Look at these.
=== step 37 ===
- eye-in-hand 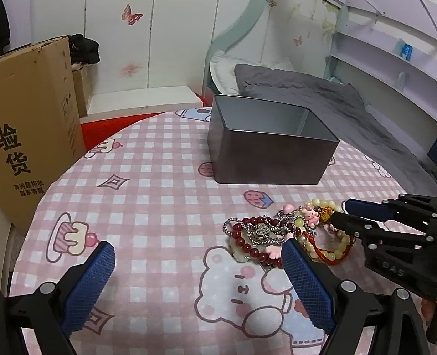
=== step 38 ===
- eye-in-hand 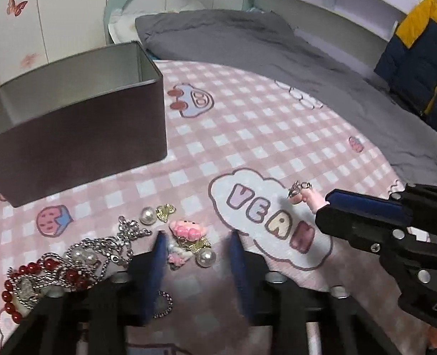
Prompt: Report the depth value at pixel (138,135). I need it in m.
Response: 0.136 meters.

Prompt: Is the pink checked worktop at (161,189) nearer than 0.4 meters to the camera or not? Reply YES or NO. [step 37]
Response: YES.

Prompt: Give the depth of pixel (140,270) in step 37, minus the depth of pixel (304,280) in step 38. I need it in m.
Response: 0.033 meters.

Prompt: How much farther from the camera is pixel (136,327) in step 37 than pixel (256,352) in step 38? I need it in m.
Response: 0.028 meters.

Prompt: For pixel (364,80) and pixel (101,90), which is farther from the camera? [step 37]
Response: Pixel (364,80).

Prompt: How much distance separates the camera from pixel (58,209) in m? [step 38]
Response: 0.125 meters.

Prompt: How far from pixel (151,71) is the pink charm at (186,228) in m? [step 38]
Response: 0.105 meters.

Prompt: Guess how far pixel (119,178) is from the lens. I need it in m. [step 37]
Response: 0.223 meters.

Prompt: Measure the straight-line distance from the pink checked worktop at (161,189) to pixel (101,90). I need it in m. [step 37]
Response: 1.278 meters.

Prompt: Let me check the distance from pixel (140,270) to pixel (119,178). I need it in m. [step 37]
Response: 0.111 meters.

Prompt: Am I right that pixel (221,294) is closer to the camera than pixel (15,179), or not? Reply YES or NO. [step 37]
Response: YES.

